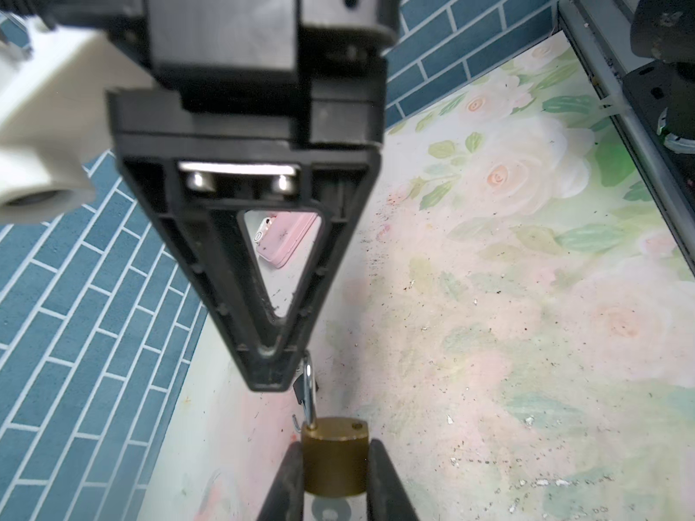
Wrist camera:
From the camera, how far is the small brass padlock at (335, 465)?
about 81 mm
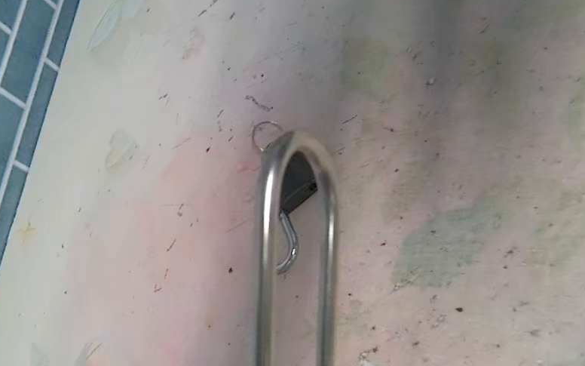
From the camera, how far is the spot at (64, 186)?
about 460 mm
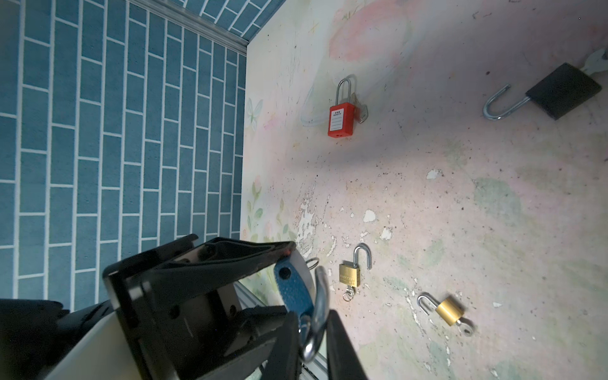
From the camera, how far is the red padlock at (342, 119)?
about 340 mm
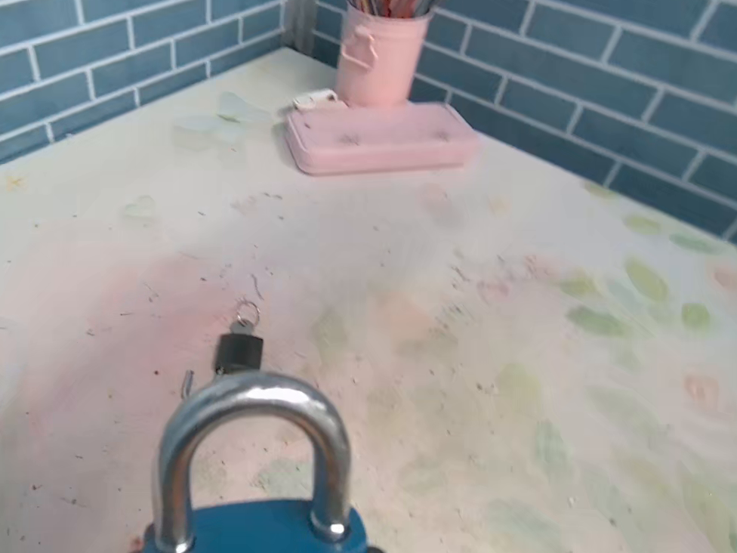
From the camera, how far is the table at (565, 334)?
about 460 mm
